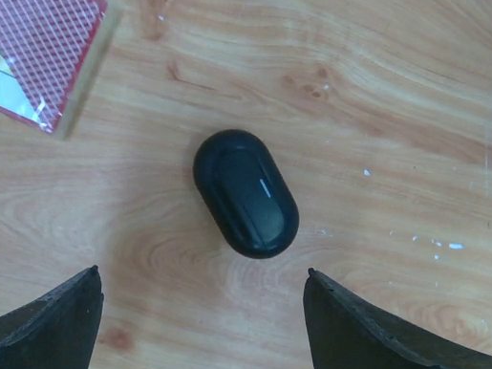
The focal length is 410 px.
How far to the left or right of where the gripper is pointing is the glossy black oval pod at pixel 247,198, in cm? 2.1 centimeters to the right
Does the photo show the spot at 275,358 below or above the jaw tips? below
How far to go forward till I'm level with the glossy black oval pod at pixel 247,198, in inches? approximately 2.2 inches
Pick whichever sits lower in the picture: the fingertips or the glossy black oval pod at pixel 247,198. the fingertips
